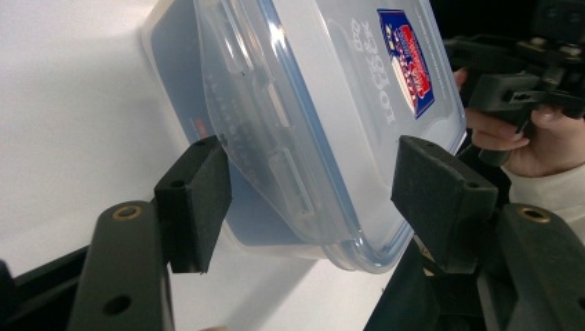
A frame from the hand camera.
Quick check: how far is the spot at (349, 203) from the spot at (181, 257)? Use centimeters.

roughly 4.5 centimetres

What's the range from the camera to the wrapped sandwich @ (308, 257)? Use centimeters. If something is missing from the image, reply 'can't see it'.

can't see it

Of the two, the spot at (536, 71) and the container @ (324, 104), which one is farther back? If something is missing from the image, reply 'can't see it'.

the spot at (536, 71)

